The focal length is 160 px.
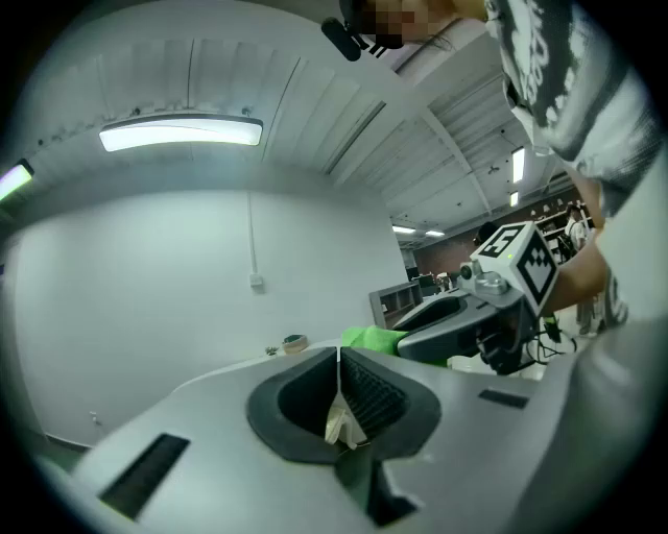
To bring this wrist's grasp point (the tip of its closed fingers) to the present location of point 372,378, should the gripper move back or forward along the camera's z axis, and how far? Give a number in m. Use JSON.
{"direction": "back", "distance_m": 0.039}

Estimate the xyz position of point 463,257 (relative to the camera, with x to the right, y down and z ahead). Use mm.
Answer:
(4309, -342, 4386)

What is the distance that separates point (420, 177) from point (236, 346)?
3214 millimetres

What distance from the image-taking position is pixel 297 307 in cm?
127.5

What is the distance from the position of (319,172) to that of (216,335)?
202.7 centimetres

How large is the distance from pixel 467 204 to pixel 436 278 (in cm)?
220.3

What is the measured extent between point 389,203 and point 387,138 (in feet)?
5.096

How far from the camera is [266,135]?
115.4 centimetres

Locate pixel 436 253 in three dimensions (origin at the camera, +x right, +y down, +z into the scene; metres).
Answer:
(3.694, -0.485, 5.114)

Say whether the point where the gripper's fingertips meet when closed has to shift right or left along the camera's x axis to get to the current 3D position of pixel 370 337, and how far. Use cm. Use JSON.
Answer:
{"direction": "right", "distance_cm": 2.8}

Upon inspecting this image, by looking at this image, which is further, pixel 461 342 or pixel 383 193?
pixel 383 193

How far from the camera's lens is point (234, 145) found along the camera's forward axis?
1153 millimetres

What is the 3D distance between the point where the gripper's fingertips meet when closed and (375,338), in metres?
0.057

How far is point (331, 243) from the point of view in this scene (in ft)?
5.312

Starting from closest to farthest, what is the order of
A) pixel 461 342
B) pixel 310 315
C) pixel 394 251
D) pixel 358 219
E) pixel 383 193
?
pixel 461 342 < pixel 310 315 < pixel 358 219 < pixel 394 251 < pixel 383 193

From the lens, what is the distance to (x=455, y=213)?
377.3 centimetres

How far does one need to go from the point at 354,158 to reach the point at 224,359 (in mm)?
2265

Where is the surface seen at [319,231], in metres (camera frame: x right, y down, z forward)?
(-0.155, -0.373, 1.581)

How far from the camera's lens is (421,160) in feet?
5.962

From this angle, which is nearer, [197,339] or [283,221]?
[197,339]

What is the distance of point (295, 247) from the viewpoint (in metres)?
1.402

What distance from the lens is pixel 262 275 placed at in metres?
1.189

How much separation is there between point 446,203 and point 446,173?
1370 millimetres

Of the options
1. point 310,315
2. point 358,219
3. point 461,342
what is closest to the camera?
point 461,342

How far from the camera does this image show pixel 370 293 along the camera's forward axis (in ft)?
5.607

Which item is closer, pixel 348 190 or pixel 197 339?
pixel 197 339

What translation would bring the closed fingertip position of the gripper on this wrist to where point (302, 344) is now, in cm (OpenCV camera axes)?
(-25.1, 52.2, 97.2)
